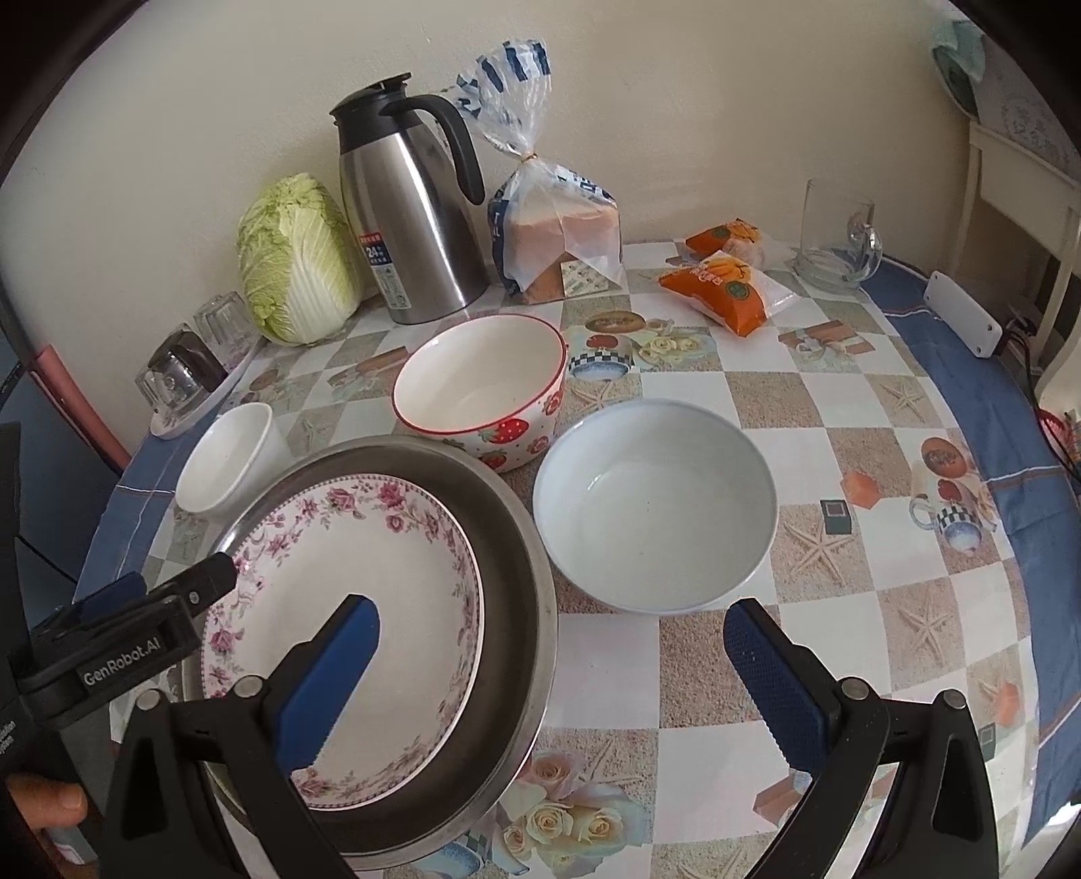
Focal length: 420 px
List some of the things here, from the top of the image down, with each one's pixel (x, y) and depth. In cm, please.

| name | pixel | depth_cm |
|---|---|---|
| bagged bread loaf | [555, 232] | 32.1 |
| orange snack package | [705, 244] | 38.3 |
| clear glass mug | [840, 248] | 31.7 |
| orange snack package | [736, 294] | 30.3 |
| clear glass mug | [224, 322] | 46.8 |
| strawberry patterned bowl | [489, 388] | 32.1 |
| small white bowl | [239, 456] | 31.7 |
| small white bowl | [660, 506] | 22.0 |
| white floral plate | [384, 539] | 22.3 |
| stainless steel basin | [496, 730] | 13.6 |

